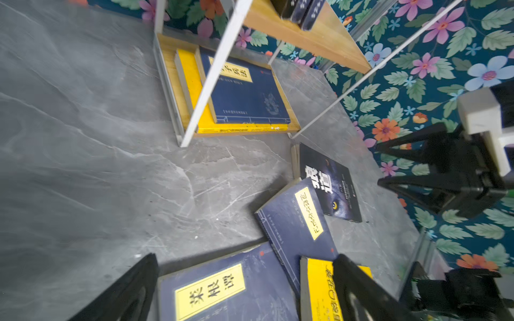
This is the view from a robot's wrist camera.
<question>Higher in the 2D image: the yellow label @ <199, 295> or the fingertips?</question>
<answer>The fingertips.</answer>
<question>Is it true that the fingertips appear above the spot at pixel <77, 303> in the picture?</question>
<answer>Yes.</answer>
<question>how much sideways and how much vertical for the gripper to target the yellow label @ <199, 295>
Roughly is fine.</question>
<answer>6 centimetres to the left / 13 centimetres down.</answer>
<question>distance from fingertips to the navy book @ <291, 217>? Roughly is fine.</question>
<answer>About 24 centimetres.</answer>
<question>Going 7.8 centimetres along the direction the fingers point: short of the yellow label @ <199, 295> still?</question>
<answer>No.</answer>
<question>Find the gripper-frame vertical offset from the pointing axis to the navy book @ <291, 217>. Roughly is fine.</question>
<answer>14 centimetres down.</answer>
